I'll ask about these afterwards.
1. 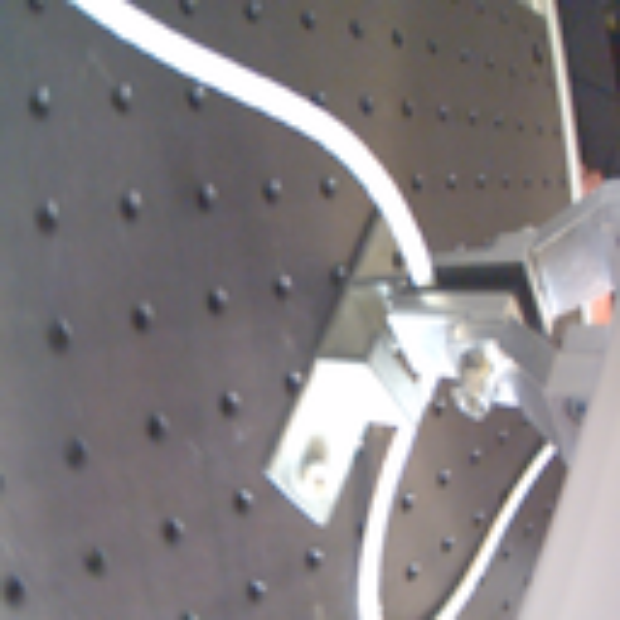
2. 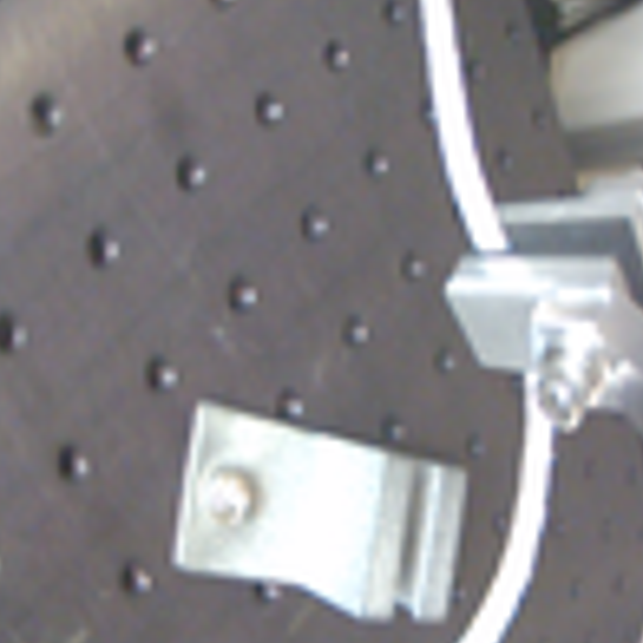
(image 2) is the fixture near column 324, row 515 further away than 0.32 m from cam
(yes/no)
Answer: No.
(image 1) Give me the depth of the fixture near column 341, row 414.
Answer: 0.180 m, roughly.
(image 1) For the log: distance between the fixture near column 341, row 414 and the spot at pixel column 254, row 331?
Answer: Approximately 0.040 m.
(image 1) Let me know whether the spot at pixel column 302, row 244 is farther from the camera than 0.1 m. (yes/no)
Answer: Yes.
